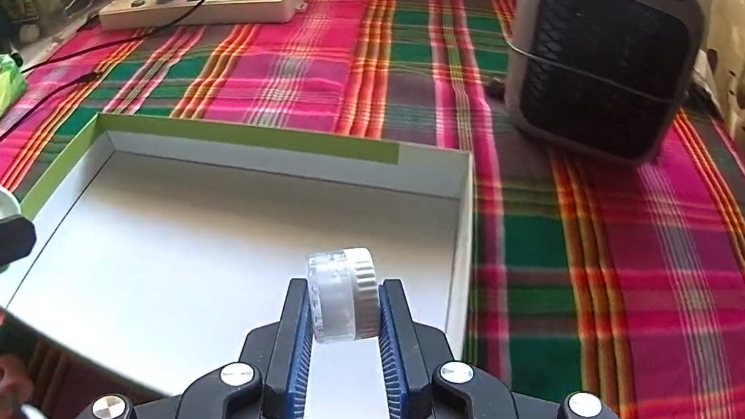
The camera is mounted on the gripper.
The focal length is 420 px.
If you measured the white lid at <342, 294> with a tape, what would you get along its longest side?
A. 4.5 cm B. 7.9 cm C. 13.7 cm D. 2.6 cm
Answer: D
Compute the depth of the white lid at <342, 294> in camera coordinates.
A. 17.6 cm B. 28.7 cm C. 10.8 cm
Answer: C
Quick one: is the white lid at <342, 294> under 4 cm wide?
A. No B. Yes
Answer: B
